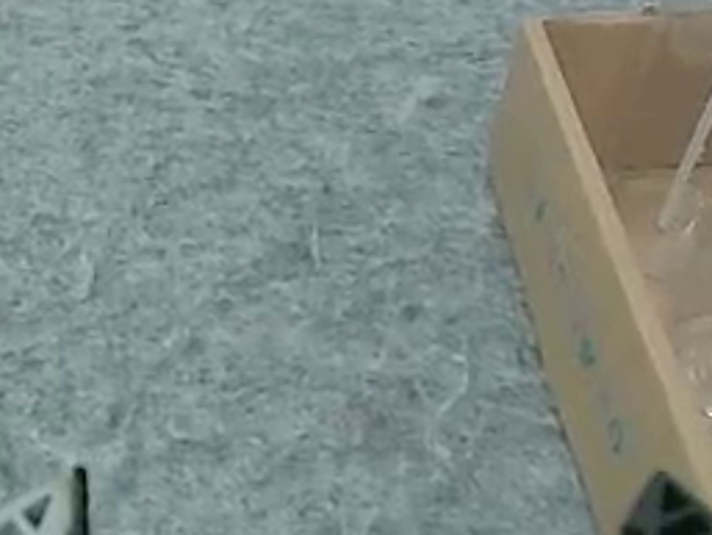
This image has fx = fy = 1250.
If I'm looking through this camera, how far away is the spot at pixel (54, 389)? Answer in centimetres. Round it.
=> around 27 cm
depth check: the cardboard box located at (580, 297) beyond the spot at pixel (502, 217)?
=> nope
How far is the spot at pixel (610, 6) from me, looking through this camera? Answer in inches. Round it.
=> around 14 in
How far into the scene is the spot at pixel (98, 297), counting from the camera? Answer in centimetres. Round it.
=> around 28 cm
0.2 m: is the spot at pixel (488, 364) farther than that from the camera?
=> yep
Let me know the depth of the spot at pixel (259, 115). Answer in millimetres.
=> around 322 mm
